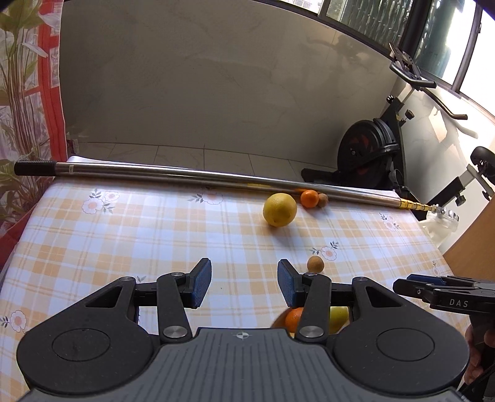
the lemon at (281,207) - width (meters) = 0.056
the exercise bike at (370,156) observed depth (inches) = 45.2
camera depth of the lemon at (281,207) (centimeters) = 36.6
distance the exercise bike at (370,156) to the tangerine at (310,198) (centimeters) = 95.7
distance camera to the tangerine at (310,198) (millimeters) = 444
